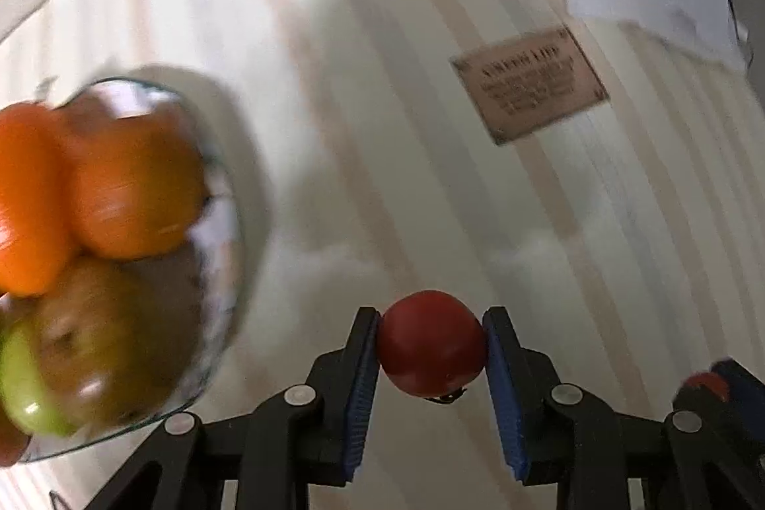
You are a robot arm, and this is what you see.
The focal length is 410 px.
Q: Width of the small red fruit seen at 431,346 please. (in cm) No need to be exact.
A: Around 3 cm
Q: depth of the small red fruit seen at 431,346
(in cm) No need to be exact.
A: Around 10 cm
